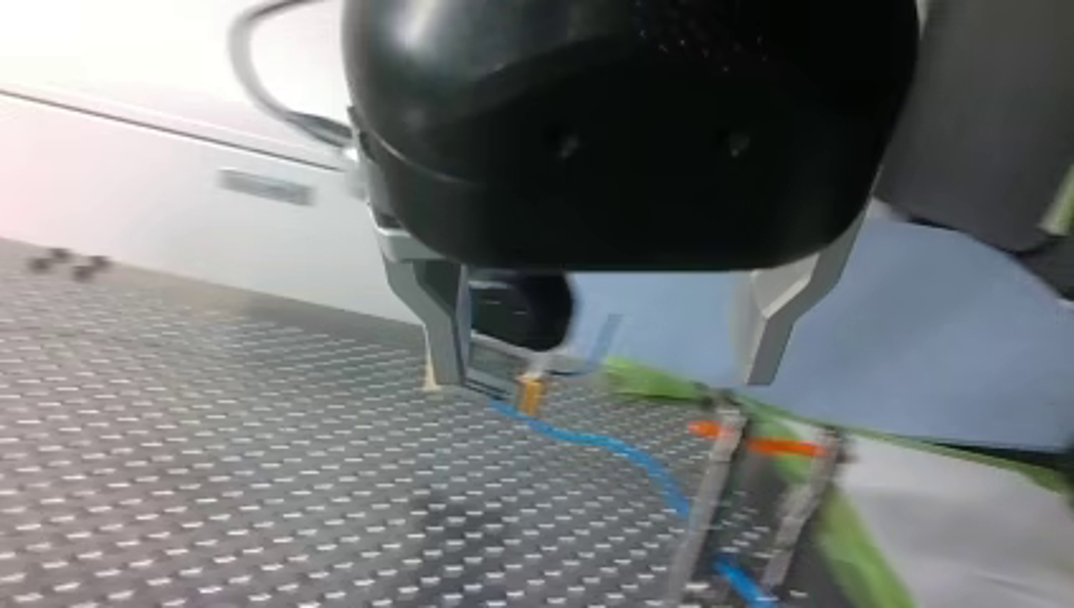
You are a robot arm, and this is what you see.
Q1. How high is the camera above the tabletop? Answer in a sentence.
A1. The camera is at 9.2 inches.

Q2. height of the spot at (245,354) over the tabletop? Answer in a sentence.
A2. Its height is 0.0 inches.

